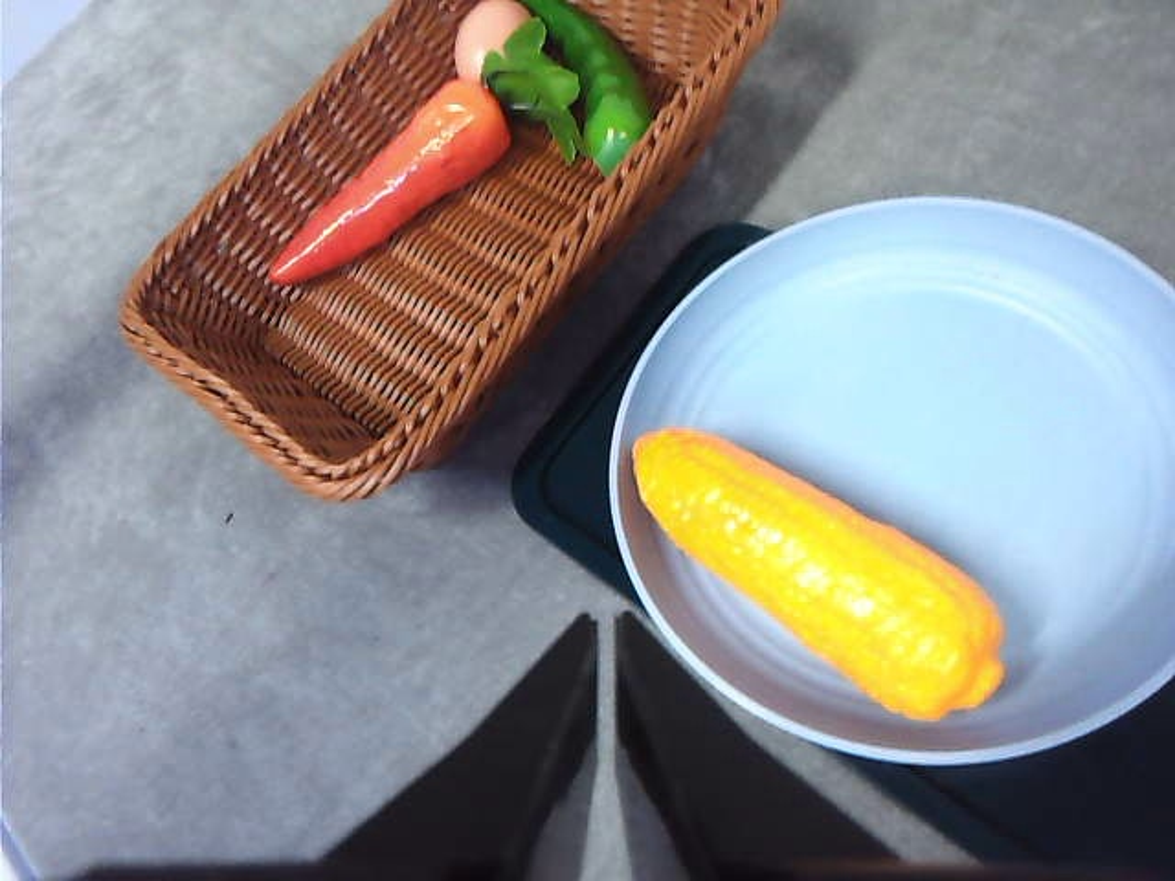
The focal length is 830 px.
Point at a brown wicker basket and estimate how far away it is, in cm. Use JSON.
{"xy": [353, 375], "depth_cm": 38.6}
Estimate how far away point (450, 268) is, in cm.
39.5
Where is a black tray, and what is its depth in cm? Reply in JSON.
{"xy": [1091, 802], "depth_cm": 23.8}
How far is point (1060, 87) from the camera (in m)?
0.348
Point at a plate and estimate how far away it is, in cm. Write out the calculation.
Location: (951, 362)
Opposite edges: (892, 200), (892, 760)
Size in the image = 760 − 200 = 560 px
Physical size ≈ 19.6 cm
Depth = focal length × physical size / size in the image = 830 × 19.6 / 560 = 29.1 cm
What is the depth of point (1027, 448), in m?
0.283
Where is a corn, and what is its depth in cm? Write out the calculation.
Location: (867, 597)
Opposite edges: (648, 433), (992, 691)
Size in the image = √((992 − 648)² + (691 − 433)²) = 430 px
Physical size ≈ 13.4 cm
Depth = focal length × physical size / size in the image = 830 × 13.4 / 430 = 25.9 cm
